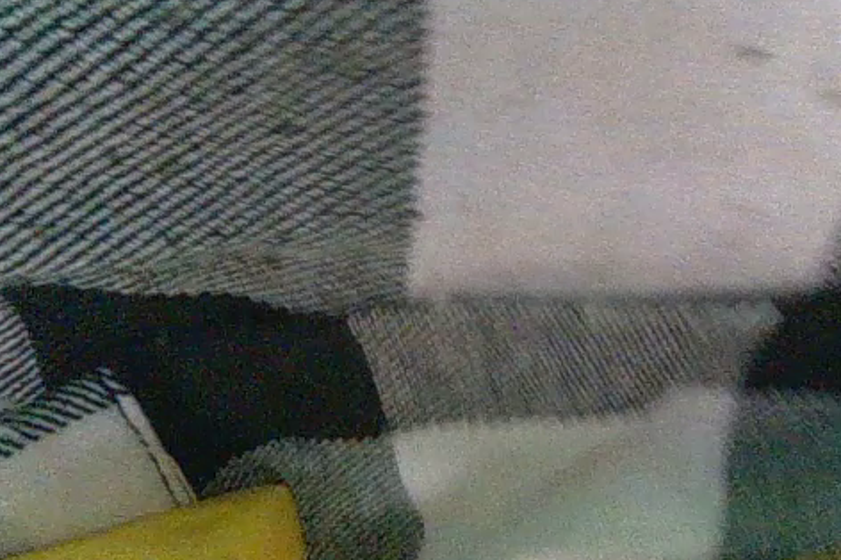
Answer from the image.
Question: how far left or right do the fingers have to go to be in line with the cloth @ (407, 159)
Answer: Maybe 12 millimetres left.

